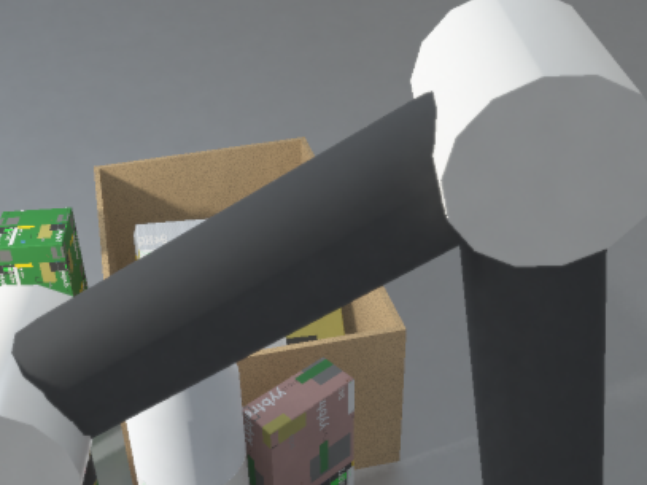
Question: Where along the depth axis is the surface at (x=166, y=212), counting from the camera? (in m) Tell me briefly.
Answer: 1.093 metres or so.

Question: Which of the box at (x=301, y=461) and the surface at (x=471, y=255) is the camera farther from? Tell me briefly.
Answer: The box at (x=301, y=461) is further.

Question: Which one is deeper in the image, the surface at (x=592, y=107) or the surface at (x=83, y=333)? Tell me briefly.
Answer: That's the surface at (x=83, y=333).

Question: depth of the surface at (x=43, y=312)
(in m) Tell me briefly.
Answer: It's about 0.424 metres away.

Question: Now determine: the surface at (x=77, y=110) or the surface at (x=220, y=197), which is farther from the camera? Tell me briefly.
Answer: The surface at (x=77, y=110), I'd say.

Question: Between the surface at (x=592, y=107) and the box at (x=301, y=461), how far is it? (in m) Tell me briefly.
Answer: Best guess: 0.484 metres.

Question: Next, the distance between the surface at (x=83, y=333) and the surface at (x=77, y=110). (in m) Tell me briefly.
Answer: About 1.250 metres apart.

